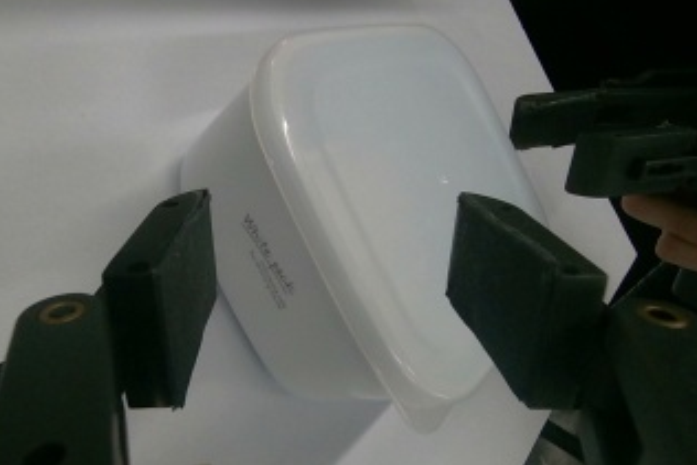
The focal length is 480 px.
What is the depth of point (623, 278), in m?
0.44
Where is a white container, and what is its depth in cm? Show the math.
Pixel: (336, 159)
Edge pixels: (276, 46), (461, 395)
Apparent size = √((461 - 276)² + (395 - 46)²) = 395 px
Real size ≈ 10.6 cm
Depth = focal length · real size / apparent size = 480 · 10.6 / 395 = 12.9 cm
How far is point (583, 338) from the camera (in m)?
0.08
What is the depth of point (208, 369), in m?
0.15
